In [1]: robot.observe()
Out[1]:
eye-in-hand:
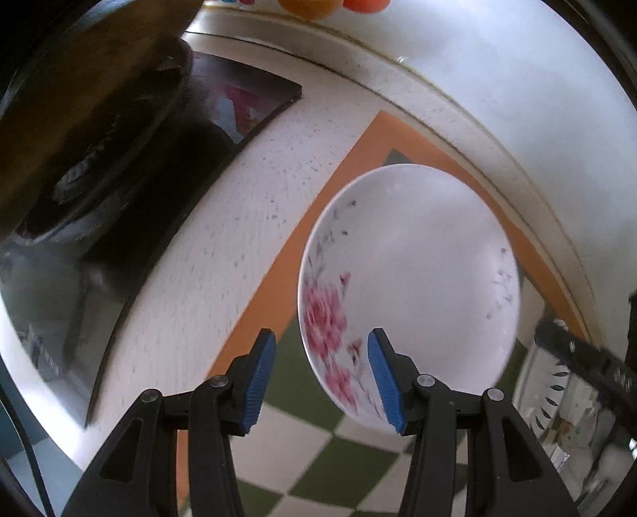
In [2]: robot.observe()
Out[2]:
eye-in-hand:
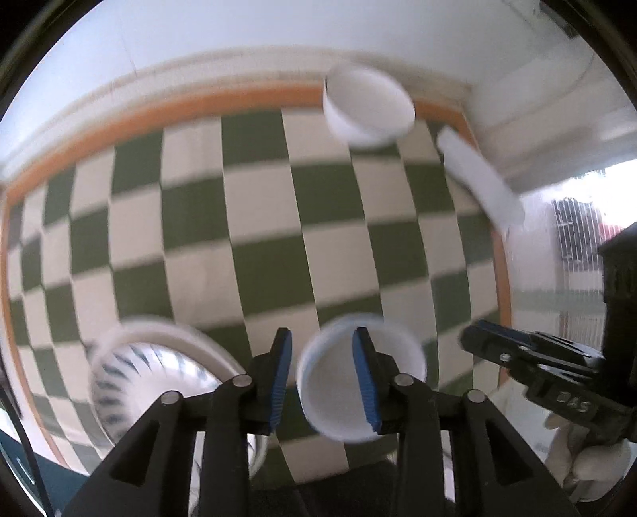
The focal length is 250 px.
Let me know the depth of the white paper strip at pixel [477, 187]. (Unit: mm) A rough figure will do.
About 312mm from the camera.
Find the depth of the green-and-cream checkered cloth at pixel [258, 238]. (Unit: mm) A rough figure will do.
Estimated at 251mm.
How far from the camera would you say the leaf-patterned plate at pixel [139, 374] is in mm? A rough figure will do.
It's 185mm away.
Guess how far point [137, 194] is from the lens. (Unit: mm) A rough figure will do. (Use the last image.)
Roughly 217mm.
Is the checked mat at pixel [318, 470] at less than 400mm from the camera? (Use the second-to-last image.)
Yep
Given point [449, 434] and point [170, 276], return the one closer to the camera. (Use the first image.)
Point [449, 434] sits closer.
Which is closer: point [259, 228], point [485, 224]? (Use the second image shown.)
Point [259, 228].
